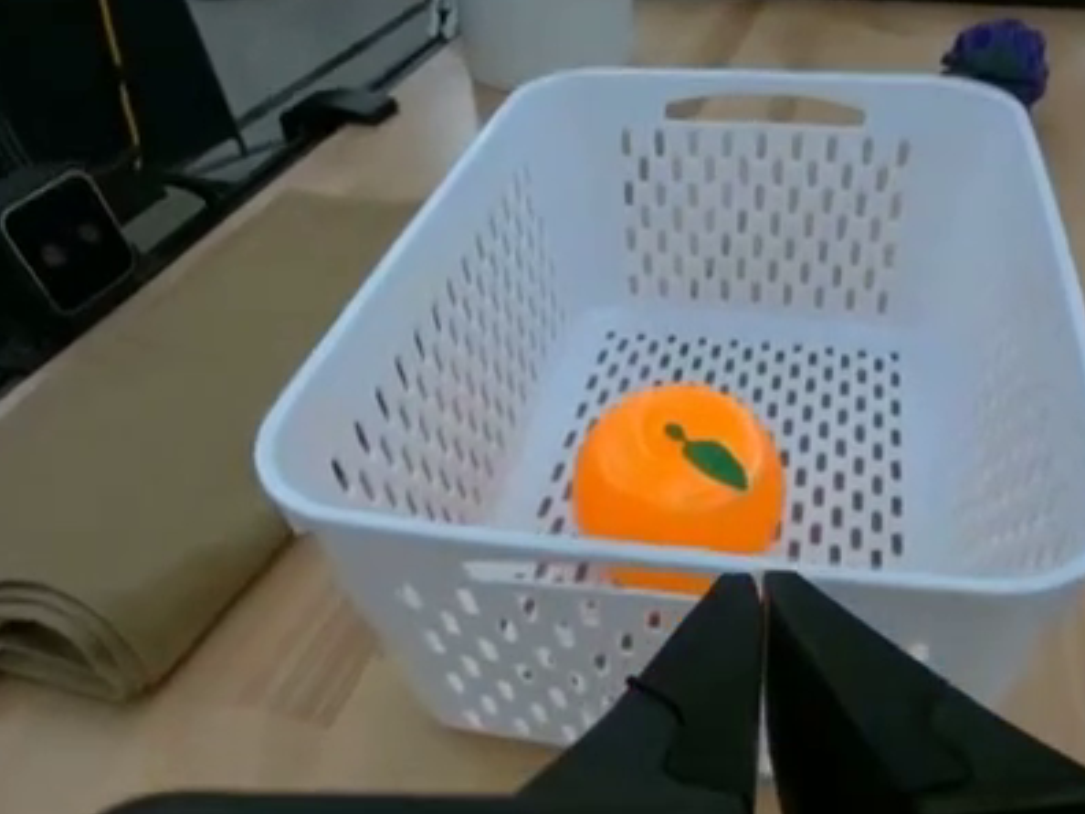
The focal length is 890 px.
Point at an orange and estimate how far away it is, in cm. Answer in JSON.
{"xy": [675, 464], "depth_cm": 19.8}
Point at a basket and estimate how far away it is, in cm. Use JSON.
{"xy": [815, 264], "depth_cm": 29.6}
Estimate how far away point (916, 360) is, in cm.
29.0
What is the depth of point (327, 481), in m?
0.175
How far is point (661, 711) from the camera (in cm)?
6.9
